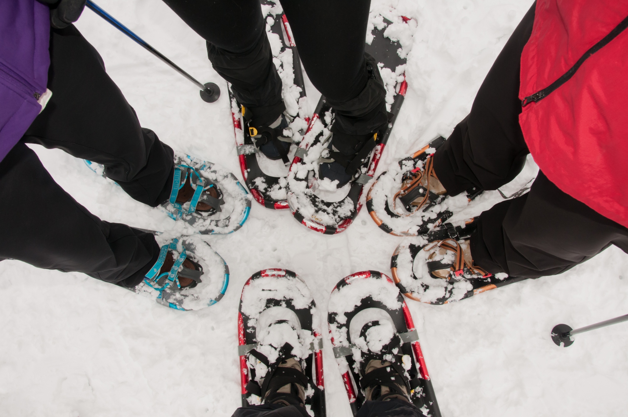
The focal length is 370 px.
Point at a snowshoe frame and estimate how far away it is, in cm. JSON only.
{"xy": [245, 137], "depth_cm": 107.4}
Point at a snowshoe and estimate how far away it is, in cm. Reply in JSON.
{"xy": [317, 135], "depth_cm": 104.7}
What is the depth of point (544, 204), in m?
0.626
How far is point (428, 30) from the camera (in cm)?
110.5
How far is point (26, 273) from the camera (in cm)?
107.8
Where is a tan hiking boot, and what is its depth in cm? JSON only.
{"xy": [289, 386], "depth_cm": 88.7}
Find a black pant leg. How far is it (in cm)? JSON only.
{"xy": [99, 121], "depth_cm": 67.5}
